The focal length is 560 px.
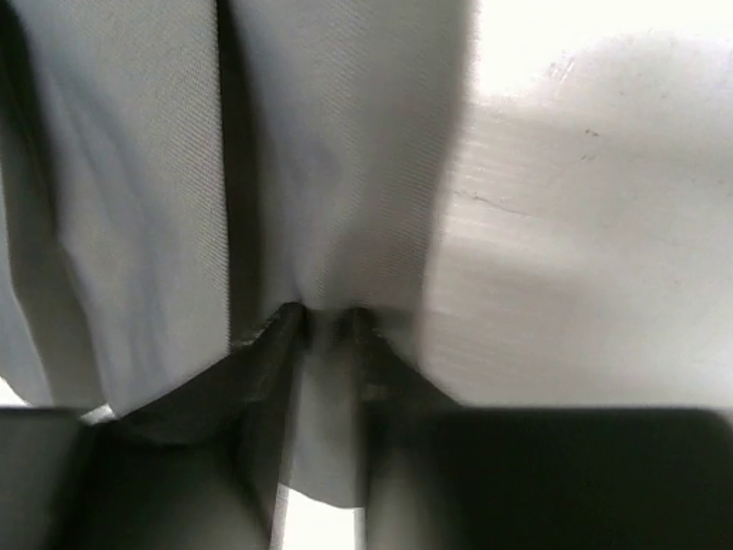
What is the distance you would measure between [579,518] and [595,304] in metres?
0.11

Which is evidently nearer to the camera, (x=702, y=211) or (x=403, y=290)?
(x=702, y=211)

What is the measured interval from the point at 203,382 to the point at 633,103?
9.9cm

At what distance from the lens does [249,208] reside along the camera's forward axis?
15.0 cm

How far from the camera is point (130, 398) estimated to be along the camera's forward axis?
21.2cm

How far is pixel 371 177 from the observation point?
0.442 ft

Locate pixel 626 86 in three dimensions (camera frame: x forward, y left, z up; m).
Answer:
(0.112, -0.052, 0.038)

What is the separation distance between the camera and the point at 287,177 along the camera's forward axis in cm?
14.2

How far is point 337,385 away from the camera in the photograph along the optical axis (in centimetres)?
16.7

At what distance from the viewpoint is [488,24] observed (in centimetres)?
11.6

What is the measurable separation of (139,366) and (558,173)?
0.524 ft

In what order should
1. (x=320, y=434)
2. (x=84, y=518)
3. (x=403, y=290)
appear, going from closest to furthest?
(x=84, y=518), (x=403, y=290), (x=320, y=434)

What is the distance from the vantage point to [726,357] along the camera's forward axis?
127 millimetres

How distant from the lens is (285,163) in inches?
5.52

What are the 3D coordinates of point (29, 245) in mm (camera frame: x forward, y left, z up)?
(193, 121, 11)

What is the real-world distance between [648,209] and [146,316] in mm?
154

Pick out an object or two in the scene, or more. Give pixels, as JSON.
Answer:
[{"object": "puckered clothing", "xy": [179, 126]}]

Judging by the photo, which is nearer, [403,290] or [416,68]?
[416,68]
